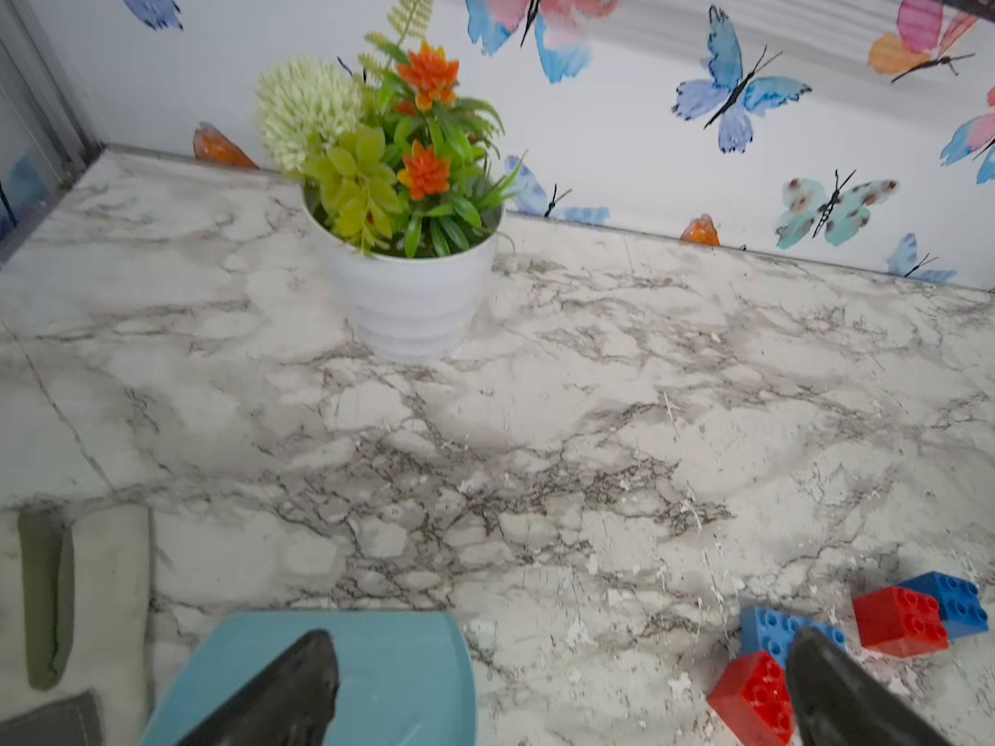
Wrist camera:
Would at least one of these be false in the camera view: 'the dark blue square brick near [964, 619] is left of the gripper', 'the gripper is right of the dark blue square brick near [964, 619]'?
Answer: yes
Coming at the dark blue square brick near [964, 619] from the side nearest the gripper: is that from the left or right in the image?
Answer: left
